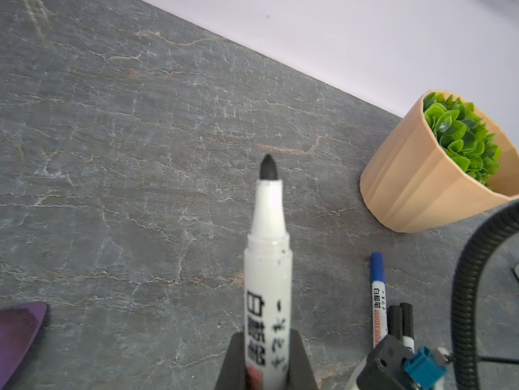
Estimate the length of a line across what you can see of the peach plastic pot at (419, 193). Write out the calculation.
Actual size ≈ 12.6 cm
Edge pixels: (414, 104), (458, 220)
Size in the image = √((458 - 414)² + (220 - 104)²) = 124 px
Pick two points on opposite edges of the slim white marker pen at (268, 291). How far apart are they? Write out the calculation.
Actual size ≈ 1.3 cm
Edge pixels: (244, 291), (291, 291)
Size in the image = 291 - 244 = 47 px
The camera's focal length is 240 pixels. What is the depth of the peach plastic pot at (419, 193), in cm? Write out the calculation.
Distance from the camera = focal length × actual size / size in the image = 240 × 12.6 / 124 = 24.4 cm
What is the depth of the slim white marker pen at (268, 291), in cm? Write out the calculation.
Distance from the camera = focal length × actual size / size in the image = 240 × 1.3 / 47 = 6.6 cm
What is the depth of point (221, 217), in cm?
26.4
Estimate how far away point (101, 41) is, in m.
0.32
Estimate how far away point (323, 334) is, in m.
0.24
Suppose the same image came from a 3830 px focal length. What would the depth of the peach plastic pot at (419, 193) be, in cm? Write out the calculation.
Distance from the camera = focal length × actual size / size in the image = 3830 × 12.6 / 124 = 389.2 cm
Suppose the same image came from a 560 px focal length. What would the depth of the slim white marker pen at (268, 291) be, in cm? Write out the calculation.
Distance from the camera = focal length × actual size / size in the image = 560 × 1.3 / 47 = 15.5 cm
